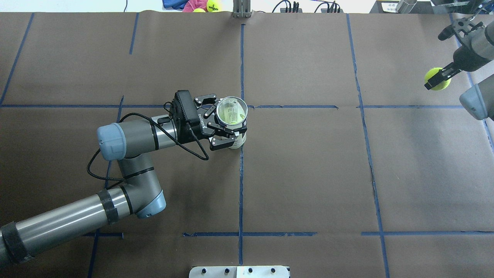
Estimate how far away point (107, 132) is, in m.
0.542
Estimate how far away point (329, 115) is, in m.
0.891
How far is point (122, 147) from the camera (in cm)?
55.0
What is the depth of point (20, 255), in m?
0.507
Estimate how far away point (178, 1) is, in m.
1.171
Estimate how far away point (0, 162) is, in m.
0.820
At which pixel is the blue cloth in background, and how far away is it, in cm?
(167, 4), 118.0 cm
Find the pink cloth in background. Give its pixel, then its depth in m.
(192, 5), 1.157 m
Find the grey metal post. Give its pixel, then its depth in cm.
(241, 8), 99.1 cm
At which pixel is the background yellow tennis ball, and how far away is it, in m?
(212, 5), 1.121 m
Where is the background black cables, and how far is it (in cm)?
(334, 7), 112.5 cm
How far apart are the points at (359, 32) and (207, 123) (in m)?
0.728
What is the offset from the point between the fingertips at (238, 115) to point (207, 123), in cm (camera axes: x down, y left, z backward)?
2.3, 7.3, 5.2
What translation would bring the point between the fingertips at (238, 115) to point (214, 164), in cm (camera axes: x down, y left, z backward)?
13.9, 7.9, -12.6
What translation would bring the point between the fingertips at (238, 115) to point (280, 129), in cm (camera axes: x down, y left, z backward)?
3.0, -12.9, -16.7
